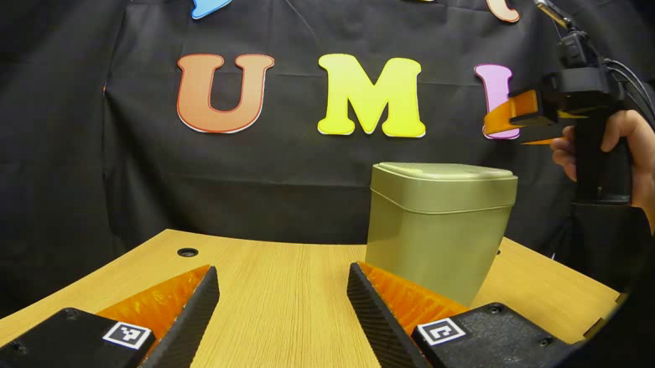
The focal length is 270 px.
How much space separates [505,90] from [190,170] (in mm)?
1054

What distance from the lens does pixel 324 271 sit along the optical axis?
1.750 feet

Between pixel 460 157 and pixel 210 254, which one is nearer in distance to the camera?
pixel 210 254

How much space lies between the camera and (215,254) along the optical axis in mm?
552

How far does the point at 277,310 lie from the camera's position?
381 millimetres

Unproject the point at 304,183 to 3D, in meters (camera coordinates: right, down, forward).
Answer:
(-0.063, -0.002, 0.750)

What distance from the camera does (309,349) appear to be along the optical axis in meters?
0.294

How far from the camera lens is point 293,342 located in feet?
1.008

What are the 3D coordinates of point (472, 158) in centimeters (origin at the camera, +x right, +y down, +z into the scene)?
(46.5, -7.8, 76.4)

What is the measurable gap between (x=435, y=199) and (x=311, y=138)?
51.4 centimetres

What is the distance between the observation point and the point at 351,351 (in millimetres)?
295

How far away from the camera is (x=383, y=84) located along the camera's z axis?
0.745m

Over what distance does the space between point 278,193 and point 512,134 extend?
0.792 meters

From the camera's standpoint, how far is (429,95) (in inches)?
29.75

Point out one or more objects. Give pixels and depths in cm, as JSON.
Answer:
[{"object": "wooden desk", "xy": [272, 329], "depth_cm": 33.3}, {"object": "pale green garbage bin", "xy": [438, 229], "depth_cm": 29.0}]

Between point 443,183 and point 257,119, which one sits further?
point 257,119

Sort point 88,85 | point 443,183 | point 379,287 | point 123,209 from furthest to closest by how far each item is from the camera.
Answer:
point 123,209
point 88,85
point 443,183
point 379,287

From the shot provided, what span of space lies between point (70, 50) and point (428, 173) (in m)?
0.892
